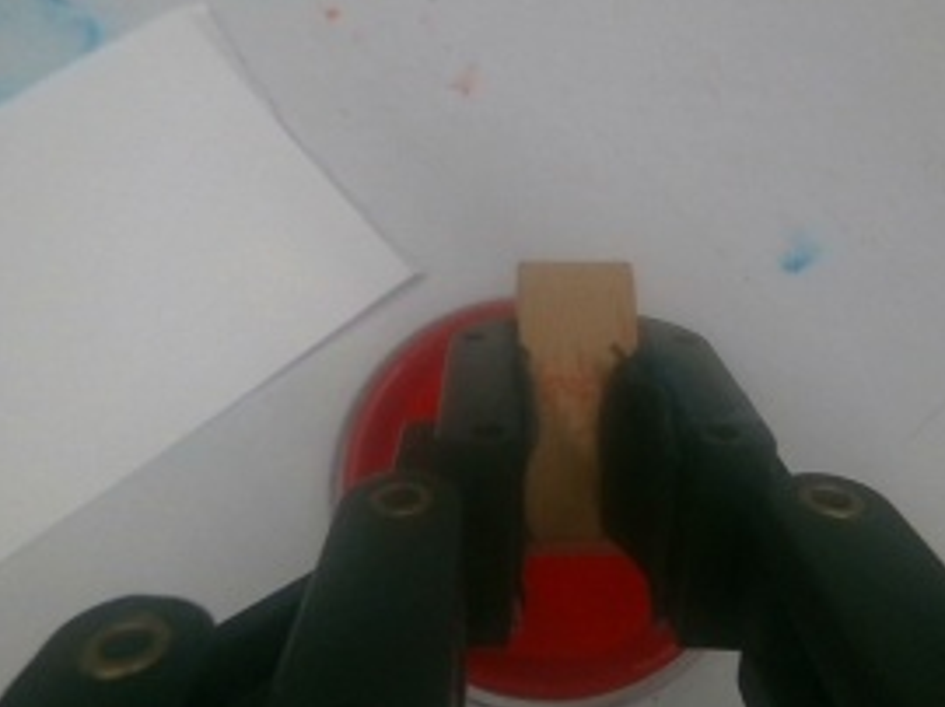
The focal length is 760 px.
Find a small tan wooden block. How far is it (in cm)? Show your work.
Location: (575, 334)
Opposite edges: (577, 264), (577, 547)
Size in the image = 547 − 264 = 283 px
Real size ≈ 4.0 cm
Depth = focal length × real size / size in the image = 760 × 4.0 / 283 = 10.7 cm
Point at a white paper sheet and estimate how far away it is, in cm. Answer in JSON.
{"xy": [33, 309], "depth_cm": 16.5}
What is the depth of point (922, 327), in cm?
17.7
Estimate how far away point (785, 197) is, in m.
0.189
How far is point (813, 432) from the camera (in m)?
0.164
